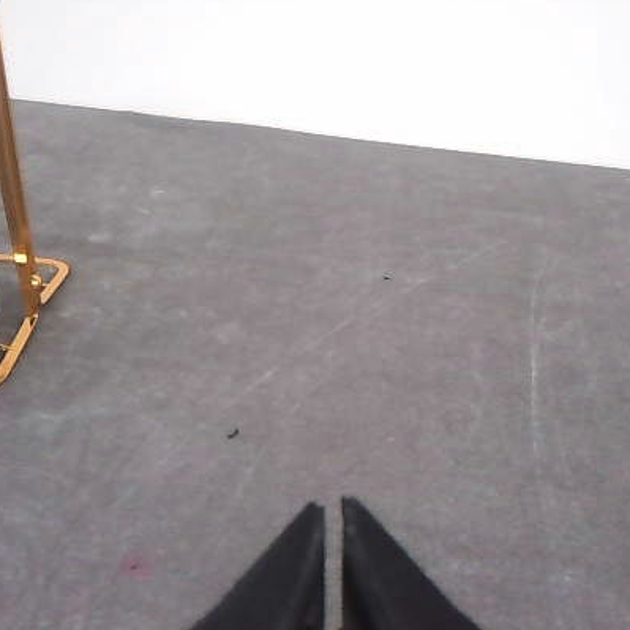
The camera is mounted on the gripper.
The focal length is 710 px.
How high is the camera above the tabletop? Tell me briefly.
It's 206 mm up.
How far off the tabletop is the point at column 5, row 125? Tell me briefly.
It's 101 mm up.
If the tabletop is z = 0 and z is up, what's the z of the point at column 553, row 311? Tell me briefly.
Its height is 0 mm.
